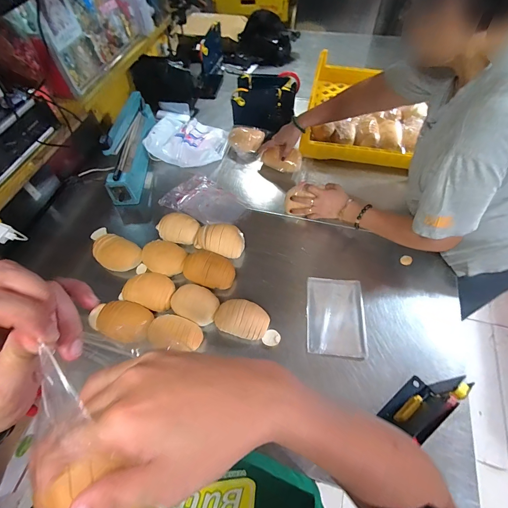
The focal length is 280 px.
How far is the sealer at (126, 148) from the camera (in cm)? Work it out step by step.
Edges: (136, 91), (117, 205)
True span ≈ 37.3 cm
Apparent span = √((136 - 117)² + (205 - 91)²) = 116 px
Depth = focal length · true span / apparent span = 280 · 37.3 / 116 = 90.0 cm
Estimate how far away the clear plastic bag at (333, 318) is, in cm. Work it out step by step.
Edges: (337, 279), (337, 357)
True span ≈ 18.4 cm
Apparent span = 357 - 279 = 78 px
Depth = focal length · true span / apparent span = 280 · 18.4 / 78 = 66.1 cm
